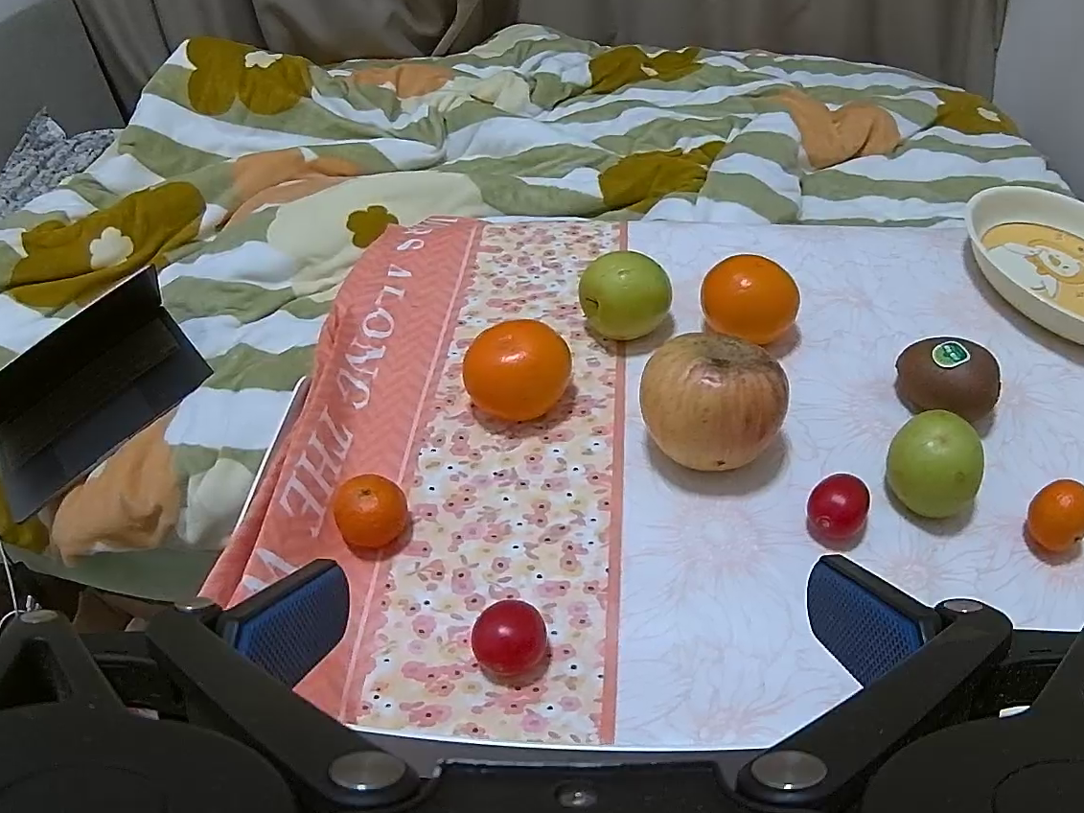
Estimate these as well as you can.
Input: If your gaze crosses the photo side to side and lands on the small red fruit at x=510, y=638 later than the bigger green fruit at x=934, y=464, which edge is it heading toward, right or left?
A. left
B. right
Output: A.
Input: With x counting up from the image's left edge, would assigning the kiwi's x to the small red fruit at x=510, y=638 by mistake give an x that is too small or too large?
A. too small
B. too large
Output: B.
Input: Copying the photo's arrangement of the bigger green fruit at x=934, y=464 and the small orange at x=371, y=512 onto a shelf, which side would the bigger green fruit at x=934, y=464 occupy, left or right?
A. right
B. left
Output: A.
Input: If the robot clears objects from right to left in the image, which does it pick first, the small orange at x=371, y=512 or the kiwi?
A. the kiwi
B. the small orange
Output: A.
